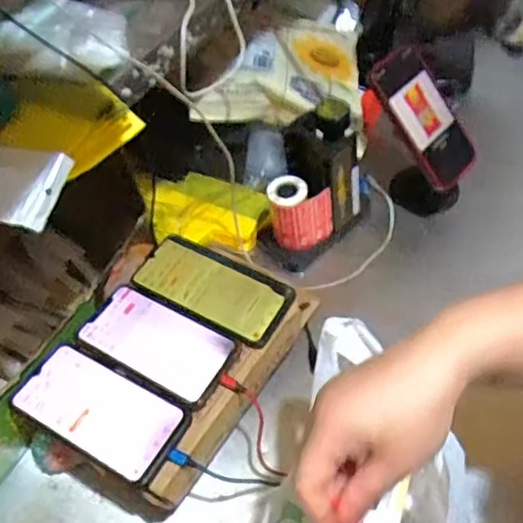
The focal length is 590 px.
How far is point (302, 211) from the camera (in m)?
0.71
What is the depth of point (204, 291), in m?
0.62
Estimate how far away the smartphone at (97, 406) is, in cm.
54.1
